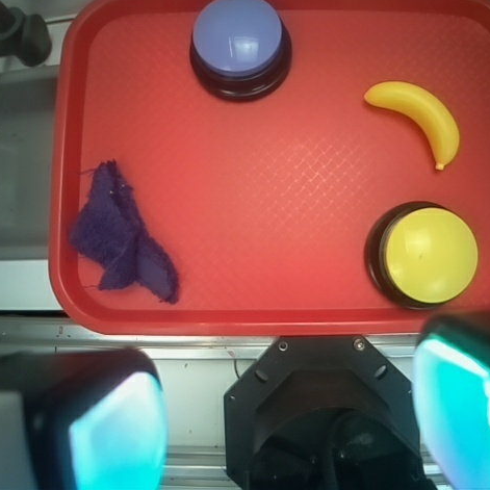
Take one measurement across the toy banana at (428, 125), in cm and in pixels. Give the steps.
True span ≈ 8.0 cm
Opposite edges: (384, 82), (456, 152)
Span in pixels = √((456 − 384)² + (152 − 82)²) = 100 px
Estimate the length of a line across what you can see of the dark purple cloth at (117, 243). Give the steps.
True span ≈ 5.1 cm
Opposite edges: (89, 259), (146, 228)
Span in pixels = √((146 − 89)² + (259 − 228)²) = 65 px
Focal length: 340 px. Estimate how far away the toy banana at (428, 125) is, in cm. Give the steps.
Distance from the camera = focal length × true span ÷ span in pixels = 340 × 8.0 ÷ 100 = 27.2 cm
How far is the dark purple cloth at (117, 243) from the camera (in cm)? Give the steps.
Distance from the camera = focal length × true span ÷ span in pixels = 340 × 5.1 ÷ 65 = 26.7 cm
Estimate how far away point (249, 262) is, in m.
0.28
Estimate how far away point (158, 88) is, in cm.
29.2
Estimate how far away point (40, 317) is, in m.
0.28
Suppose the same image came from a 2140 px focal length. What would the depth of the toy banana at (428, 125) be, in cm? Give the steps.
Distance from the camera = focal length × true span ÷ span in pixels = 2140 × 8.0 ÷ 100 = 171.2 cm
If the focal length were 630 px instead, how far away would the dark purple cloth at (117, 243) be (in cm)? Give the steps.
Distance from the camera = focal length × true span ÷ span in pixels = 630 × 5.1 ÷ 65 = 49.4 cm
